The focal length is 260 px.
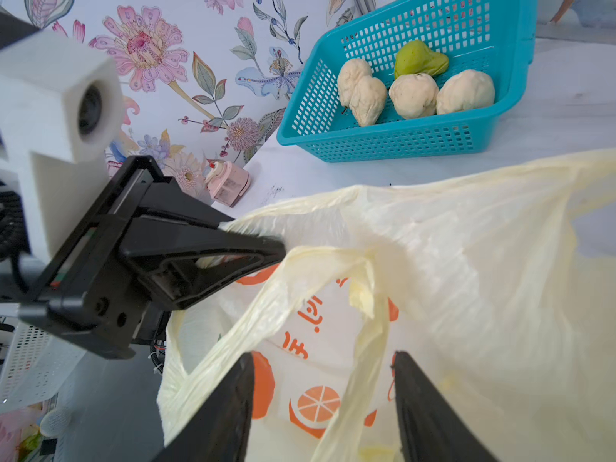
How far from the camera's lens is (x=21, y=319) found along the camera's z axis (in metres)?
0.11

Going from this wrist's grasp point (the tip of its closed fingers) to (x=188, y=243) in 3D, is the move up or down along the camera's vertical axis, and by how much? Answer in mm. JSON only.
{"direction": "up", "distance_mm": 42}

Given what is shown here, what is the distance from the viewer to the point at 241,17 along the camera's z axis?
0.57 metres

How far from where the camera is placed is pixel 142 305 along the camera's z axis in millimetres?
153

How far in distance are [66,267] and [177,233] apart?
0.05 meters

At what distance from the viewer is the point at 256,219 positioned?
0.14 meters

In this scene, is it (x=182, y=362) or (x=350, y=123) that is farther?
(x=350, y=123)

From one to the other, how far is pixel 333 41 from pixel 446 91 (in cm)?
29.2

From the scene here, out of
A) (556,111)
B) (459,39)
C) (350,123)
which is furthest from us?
(350,123)

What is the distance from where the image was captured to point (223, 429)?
0.07 meters

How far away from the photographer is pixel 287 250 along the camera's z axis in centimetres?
15.3

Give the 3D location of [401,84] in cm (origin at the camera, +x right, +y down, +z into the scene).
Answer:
(14.3, -20.8, 37.9)

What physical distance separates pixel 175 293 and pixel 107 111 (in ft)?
0.32

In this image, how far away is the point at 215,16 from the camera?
21.77 inches

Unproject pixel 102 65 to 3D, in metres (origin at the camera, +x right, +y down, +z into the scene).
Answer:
(-0.074, -0.056, 0.096)

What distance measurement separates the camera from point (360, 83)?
438 mm

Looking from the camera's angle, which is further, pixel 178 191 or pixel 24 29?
pixel 178 191

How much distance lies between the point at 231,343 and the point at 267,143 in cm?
60.8

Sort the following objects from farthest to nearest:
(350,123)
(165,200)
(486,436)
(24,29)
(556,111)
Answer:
(350,123)
(556,111)
(486,436)
(165,200)
(24,29)

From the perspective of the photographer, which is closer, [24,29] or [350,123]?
[24,29]

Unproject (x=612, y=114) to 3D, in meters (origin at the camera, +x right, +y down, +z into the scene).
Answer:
(0.345, -0.123, 0.267)

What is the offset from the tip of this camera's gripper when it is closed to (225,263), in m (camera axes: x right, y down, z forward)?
(-0.057, -0.029, 0.067)

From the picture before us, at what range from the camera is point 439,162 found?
369 millimetres

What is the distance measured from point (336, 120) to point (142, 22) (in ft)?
1.37

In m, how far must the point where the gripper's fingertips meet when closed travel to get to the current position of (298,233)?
0.07

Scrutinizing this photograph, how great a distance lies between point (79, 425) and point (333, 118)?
0.86 metres

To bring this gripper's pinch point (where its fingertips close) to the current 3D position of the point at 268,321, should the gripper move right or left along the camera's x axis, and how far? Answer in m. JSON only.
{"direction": "left", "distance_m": 0.023}
